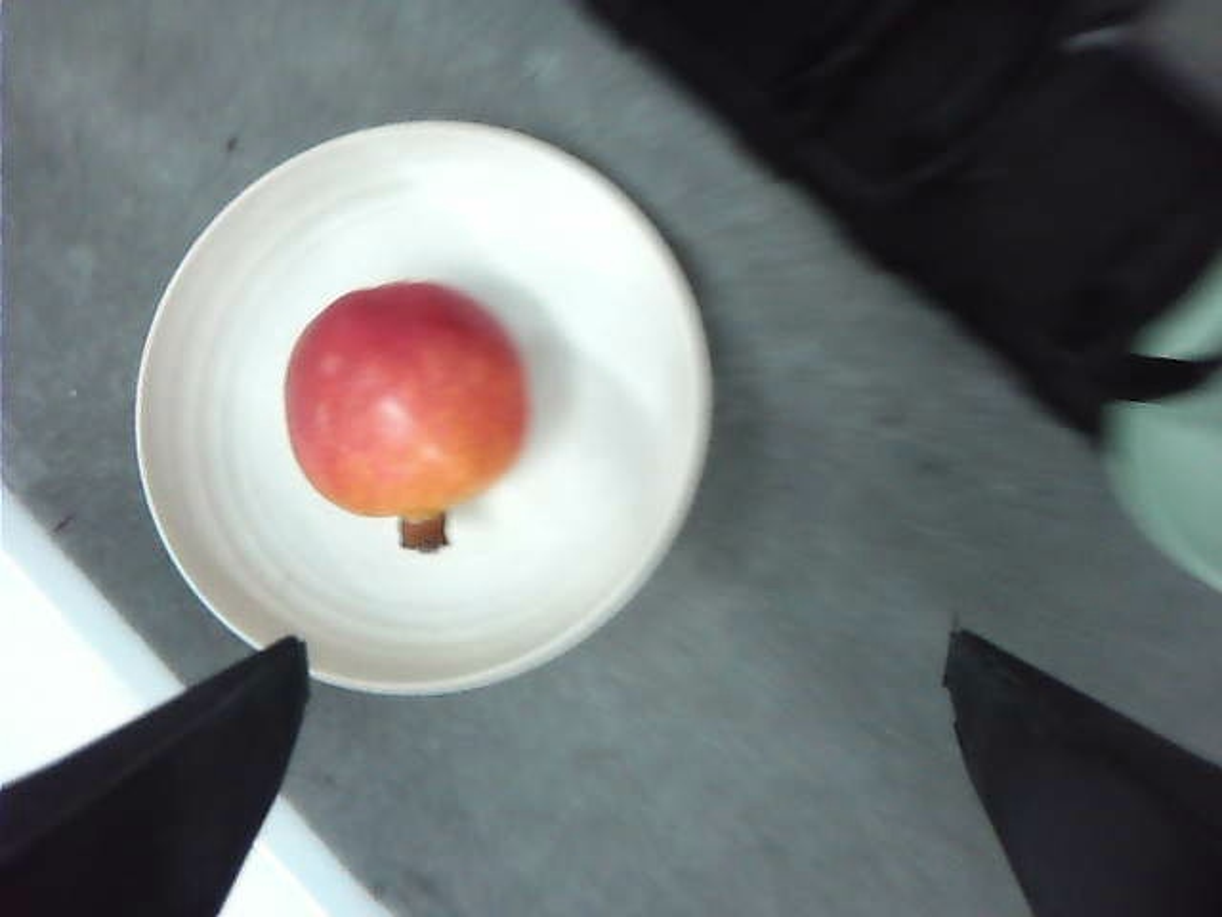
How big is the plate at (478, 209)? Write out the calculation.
Real size ≈ 20.4 cm
Edge pixels: (136, 407), (709, 407)
Size in the image = 709 - 136 = 573 px
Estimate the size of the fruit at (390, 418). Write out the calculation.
Real size ≈ 7.7 cm
Edge pixels: (326, 495), (481, 309)
Size in the image = √((481 - 326)² + (495 - 309)²) = 242 px
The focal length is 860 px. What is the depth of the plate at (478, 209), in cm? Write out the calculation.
Depth = focal length · real size / size in the image = 860 · 20.4 / 573 = 30.6 cm
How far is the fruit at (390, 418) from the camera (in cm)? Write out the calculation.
Depth = focal length · real size / size in the image = 860 · 7.7 / 242 = 27.4 cm
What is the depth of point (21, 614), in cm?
33.1
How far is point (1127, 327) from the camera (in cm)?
29.7
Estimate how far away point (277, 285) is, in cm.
32.7
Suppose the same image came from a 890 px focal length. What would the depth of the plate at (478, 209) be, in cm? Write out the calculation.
Depth = focal length · real size / size in the image = 890 · 20.4 / 573 = 31.7 cm
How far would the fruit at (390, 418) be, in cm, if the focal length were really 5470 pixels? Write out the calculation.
Depth = focal length · real size / size in the image = 5470 · 7.7 / 242 = 174.0 cm
